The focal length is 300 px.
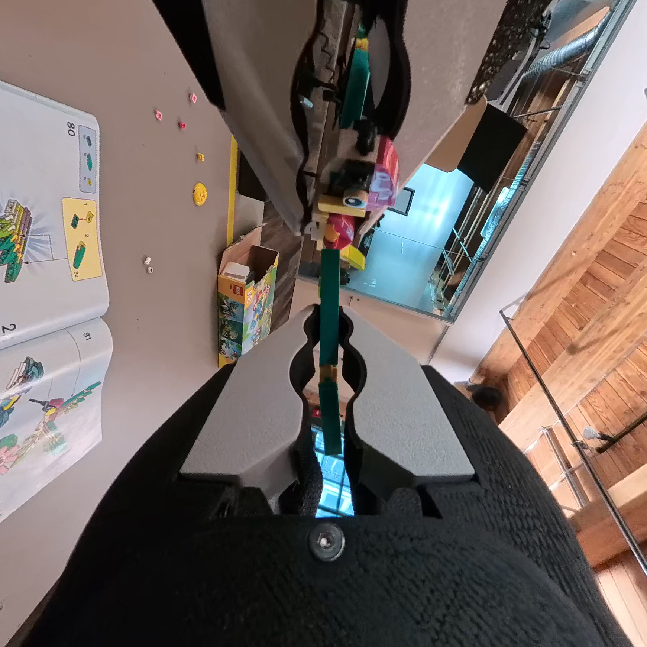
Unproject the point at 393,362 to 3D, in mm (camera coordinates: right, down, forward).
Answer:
(23, 13, 96)

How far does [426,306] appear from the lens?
437.0 cm

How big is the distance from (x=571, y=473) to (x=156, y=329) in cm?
379.7

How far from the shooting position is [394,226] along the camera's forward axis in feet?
12.718

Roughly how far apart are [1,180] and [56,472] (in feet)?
1.043

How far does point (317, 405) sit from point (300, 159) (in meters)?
3.557

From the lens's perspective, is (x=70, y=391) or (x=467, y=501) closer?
(x=467, y=501)

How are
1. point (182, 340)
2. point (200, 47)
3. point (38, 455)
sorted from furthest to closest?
point (182, 340) > point (38, 455) > point (200, 47)

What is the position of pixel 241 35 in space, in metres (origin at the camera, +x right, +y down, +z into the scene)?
(-0.019, -0.066, 0.072)

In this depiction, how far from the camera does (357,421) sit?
0.075 m

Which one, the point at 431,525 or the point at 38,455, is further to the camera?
the point at 38,455

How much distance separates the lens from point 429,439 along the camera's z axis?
7.0 cm

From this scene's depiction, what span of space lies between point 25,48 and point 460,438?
361mm

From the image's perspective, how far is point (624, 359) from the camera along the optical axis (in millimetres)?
2638

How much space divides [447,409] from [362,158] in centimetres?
7.2

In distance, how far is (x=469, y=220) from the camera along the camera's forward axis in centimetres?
394.9

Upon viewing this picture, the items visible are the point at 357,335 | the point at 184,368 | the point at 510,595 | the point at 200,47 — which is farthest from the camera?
the point at 184,368

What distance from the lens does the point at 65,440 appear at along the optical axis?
35.4cm

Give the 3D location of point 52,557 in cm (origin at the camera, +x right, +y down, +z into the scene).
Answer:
(-35.2, 30.6, 38.8)

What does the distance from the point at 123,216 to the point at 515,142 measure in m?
1.525

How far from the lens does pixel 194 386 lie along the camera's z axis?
2.134 feet

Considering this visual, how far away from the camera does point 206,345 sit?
2.139 ft

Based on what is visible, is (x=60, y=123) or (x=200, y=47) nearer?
(x=200, y=47)
